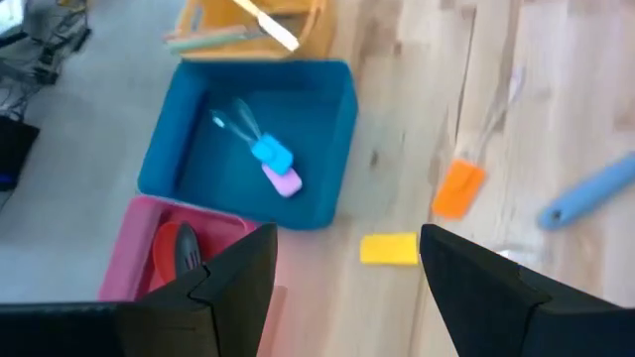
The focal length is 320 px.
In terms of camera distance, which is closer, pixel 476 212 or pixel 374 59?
pixel 476 212

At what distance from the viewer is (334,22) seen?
43.2 cm

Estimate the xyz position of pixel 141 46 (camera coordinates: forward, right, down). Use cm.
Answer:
(206.4, -116.0, -87.8)

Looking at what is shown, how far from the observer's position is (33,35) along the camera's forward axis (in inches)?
95.79

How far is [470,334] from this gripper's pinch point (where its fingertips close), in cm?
4.5

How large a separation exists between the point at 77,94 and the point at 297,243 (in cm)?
251.9

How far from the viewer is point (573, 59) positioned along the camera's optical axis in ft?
1.048

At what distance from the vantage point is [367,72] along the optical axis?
401 mm

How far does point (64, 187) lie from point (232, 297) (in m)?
2.476

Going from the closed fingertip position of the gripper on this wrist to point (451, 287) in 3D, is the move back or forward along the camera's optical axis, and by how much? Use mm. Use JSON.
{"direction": "back", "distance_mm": 24}

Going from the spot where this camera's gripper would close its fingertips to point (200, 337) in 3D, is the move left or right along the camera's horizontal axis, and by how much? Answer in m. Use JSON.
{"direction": "left", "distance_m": 0.030}

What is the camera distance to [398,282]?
32.8cm

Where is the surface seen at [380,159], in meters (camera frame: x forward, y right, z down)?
(0.367, 0.069, -0.026)

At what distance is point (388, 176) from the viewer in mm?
360

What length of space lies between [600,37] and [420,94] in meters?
0.177

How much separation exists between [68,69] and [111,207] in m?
1.243

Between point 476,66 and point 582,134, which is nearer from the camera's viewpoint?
point 582,134

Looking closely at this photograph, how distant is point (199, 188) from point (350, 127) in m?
0.229

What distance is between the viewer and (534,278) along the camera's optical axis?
0.068m

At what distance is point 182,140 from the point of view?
0.455 m

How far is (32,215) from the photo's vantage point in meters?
2.027

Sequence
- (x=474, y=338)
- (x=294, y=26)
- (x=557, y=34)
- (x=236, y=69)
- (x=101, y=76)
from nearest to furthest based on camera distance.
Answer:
(x=474, y=338), (x=557, y=34), (x=236, y=69), (x=294, y=26), (x=101, y=76)

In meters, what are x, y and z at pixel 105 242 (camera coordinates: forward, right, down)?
(1.740, -1.173, 0.333)

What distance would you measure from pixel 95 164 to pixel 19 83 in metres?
1.127

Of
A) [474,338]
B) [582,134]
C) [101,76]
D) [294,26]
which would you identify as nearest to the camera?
[474,338]

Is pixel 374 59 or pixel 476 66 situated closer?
pixel 476 66

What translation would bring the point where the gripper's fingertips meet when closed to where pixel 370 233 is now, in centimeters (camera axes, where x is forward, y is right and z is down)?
(24.1, 4.5, 3.8)
